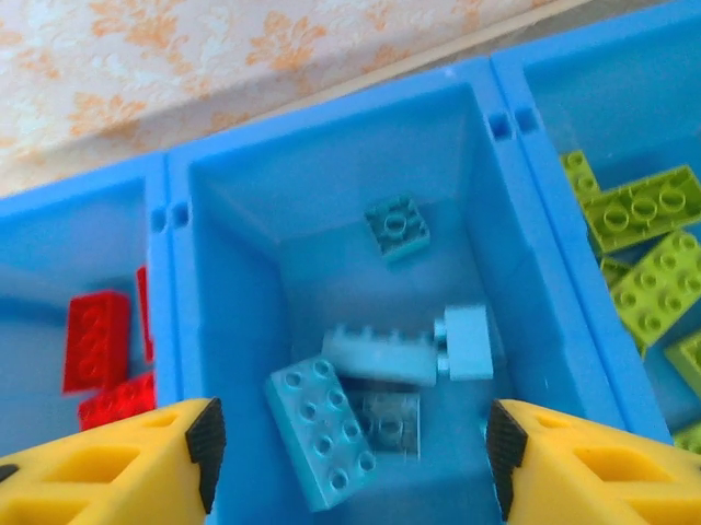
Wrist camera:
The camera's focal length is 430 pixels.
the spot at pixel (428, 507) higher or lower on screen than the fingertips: lower
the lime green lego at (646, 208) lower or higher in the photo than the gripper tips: higher
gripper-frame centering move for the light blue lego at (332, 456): left: 1 centimeter, then down: 10 centimeters
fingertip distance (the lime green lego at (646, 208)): 23 centimeters
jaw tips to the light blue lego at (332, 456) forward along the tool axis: 7 centimeters
